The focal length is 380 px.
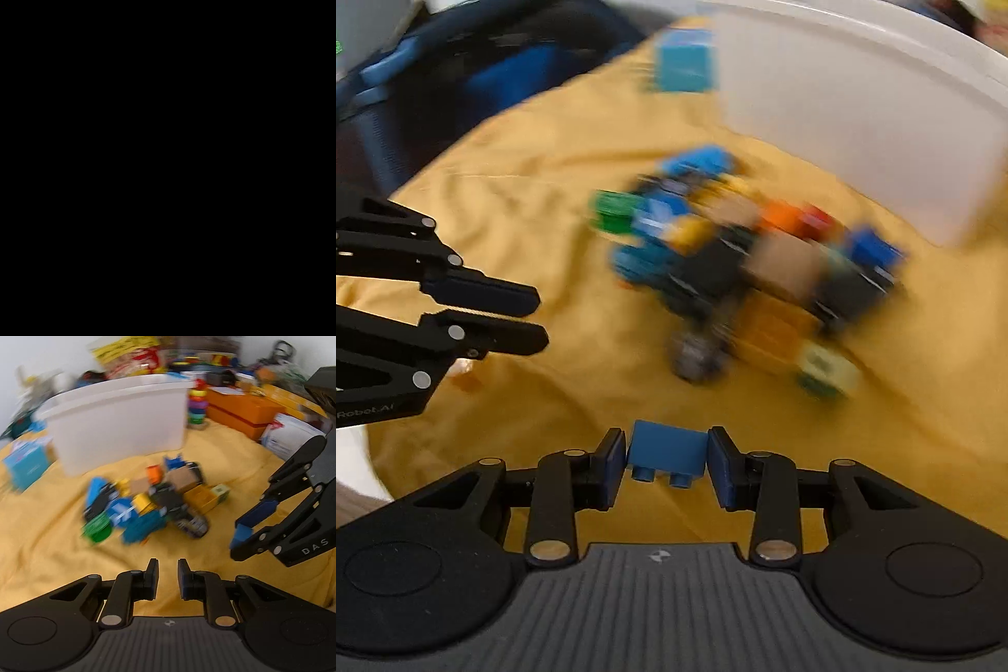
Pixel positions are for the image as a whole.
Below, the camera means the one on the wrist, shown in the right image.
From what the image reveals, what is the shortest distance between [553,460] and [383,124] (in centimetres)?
56.2

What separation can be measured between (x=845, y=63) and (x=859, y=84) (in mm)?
17

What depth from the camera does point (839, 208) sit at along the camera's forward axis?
24.2 cm

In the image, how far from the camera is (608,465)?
4.06 inches

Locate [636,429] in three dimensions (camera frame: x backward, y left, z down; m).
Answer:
(-0.136, 0.013, 0.034)

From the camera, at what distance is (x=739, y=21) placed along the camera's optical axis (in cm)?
21.7

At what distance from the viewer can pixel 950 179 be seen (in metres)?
0.188

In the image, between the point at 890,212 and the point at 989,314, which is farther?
the point at 890,212

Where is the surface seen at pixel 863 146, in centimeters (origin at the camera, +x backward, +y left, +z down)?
(-22.8, -13.8, -13.7)

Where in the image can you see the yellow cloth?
(516, 170)

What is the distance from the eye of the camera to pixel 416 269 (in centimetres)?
14.7

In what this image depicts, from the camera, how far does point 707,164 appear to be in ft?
0.840

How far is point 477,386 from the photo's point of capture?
20.2 cm

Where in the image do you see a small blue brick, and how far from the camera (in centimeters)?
(667, 448), 13.5 centimeters

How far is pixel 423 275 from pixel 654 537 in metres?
0.157

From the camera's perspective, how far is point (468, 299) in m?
0.161

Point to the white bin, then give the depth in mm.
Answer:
(867, 140), 222 mm

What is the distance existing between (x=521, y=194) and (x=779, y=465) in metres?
0.283

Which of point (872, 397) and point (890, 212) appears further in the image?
point (890, 212)

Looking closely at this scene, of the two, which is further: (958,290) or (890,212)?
(890,212)
